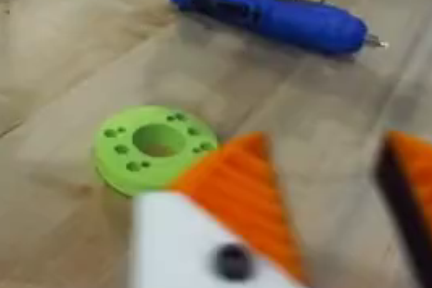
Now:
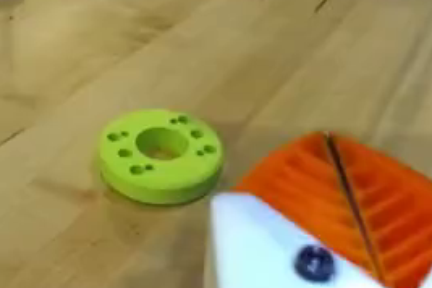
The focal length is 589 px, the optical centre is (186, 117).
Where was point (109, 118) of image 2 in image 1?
[106, 114]
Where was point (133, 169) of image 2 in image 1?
[129, 165]
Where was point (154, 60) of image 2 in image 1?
[151, 57]
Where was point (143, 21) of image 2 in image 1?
[141, 18]
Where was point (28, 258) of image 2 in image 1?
[23, 252]
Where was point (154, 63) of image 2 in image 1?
[151, 60]
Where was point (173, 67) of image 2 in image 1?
[171, 64]
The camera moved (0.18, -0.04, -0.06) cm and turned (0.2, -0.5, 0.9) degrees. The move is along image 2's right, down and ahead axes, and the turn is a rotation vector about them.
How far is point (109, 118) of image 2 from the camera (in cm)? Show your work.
In image 1: (106, 114)
Lens distortion: small
With the camera's turn undone = (106, 114) rotated by (-0.2, 0.5, -0.9) degrees = (111, 117)
Shift in x = 111 - 109 = 2 px, too small to triangulate
Depth by eye ~ 47.1 cm
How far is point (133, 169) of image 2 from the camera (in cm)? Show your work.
In image 1: (129, 165)
Lens distortion: small
With the camera's turn undone = (129, 165) rotated by (-0.2, 0.5, -0.9) degrees = (135, 168)
Shift in x = 135 - 133 = 2 px, too small to triangulate
Depth by eye ~ 40.0 cm
